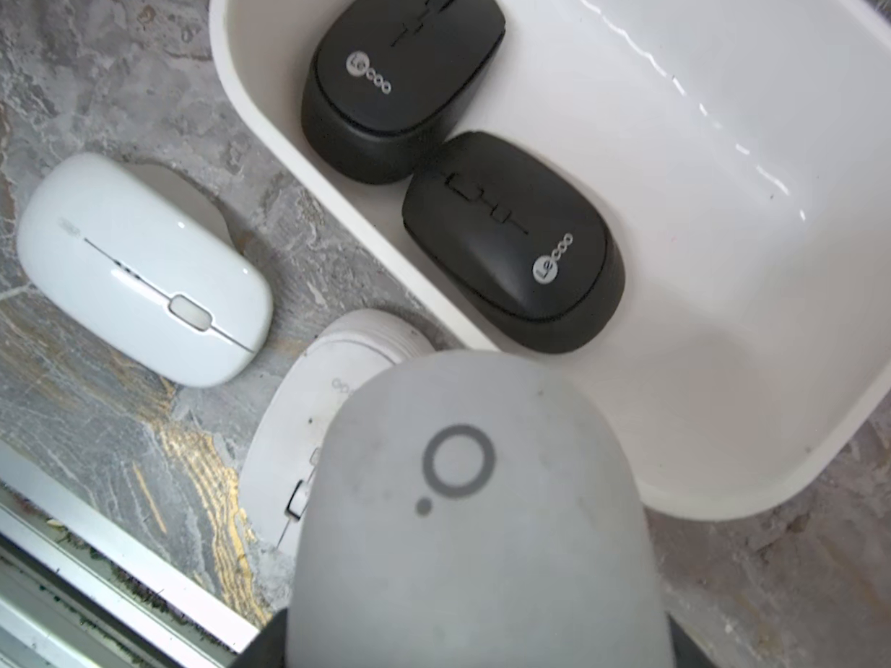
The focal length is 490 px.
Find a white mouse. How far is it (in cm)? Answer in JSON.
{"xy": [125, 250], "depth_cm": 18.6}
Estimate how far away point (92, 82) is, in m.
0.223
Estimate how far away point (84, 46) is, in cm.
22.5
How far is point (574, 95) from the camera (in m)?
0.224
